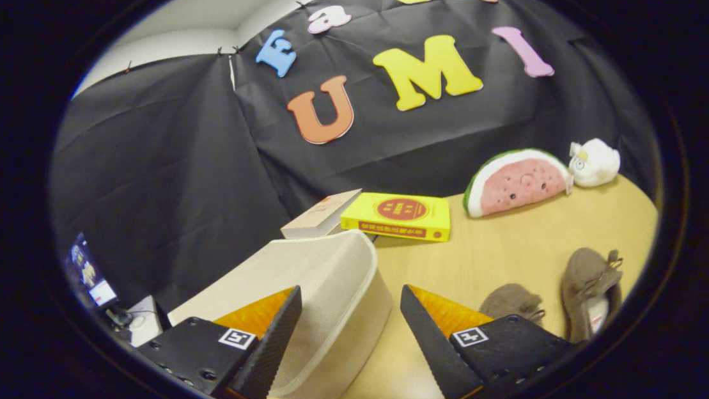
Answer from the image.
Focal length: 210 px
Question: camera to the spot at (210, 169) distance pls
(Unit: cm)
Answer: Around 87.0 cm.

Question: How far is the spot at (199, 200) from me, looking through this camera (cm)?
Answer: Around 80.6 cm.

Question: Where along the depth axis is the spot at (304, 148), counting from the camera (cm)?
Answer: Around 98.4 cm.

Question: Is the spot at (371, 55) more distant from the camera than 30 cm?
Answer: Yep.

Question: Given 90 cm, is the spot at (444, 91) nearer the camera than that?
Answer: Yep.

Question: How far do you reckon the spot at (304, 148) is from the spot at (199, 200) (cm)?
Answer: Around 62.8 cm.

